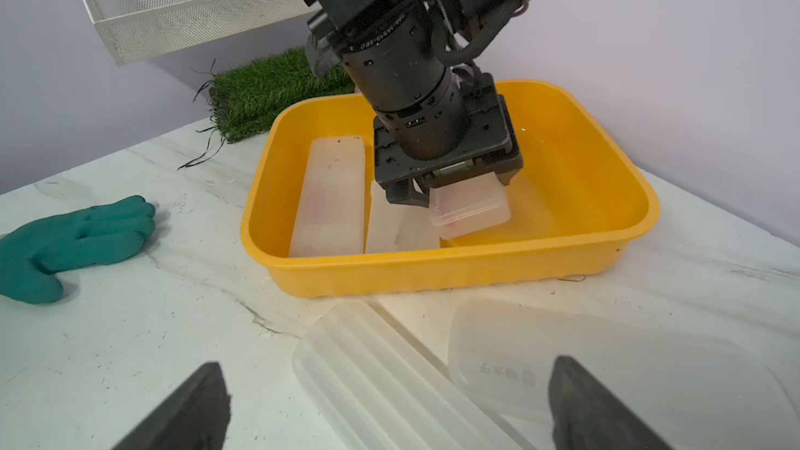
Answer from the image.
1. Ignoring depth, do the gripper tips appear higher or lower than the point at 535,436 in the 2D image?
higher
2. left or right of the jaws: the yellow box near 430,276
right
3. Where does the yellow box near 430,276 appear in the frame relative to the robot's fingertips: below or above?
above
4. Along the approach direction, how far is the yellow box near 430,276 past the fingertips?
about 18.2 cm
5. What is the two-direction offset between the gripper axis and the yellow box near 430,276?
4.0 cm to the right; 12.8 cm down
